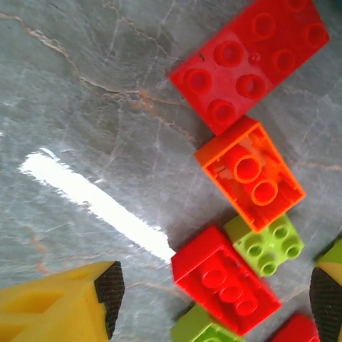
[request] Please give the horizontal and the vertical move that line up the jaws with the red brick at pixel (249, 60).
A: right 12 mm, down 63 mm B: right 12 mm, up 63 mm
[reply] B
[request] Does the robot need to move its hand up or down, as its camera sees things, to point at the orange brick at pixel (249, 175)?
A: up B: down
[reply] A
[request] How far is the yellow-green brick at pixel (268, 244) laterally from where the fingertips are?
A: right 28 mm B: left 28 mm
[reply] A
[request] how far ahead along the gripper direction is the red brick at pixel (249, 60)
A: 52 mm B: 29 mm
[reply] A
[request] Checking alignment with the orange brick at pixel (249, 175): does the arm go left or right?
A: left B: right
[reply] B
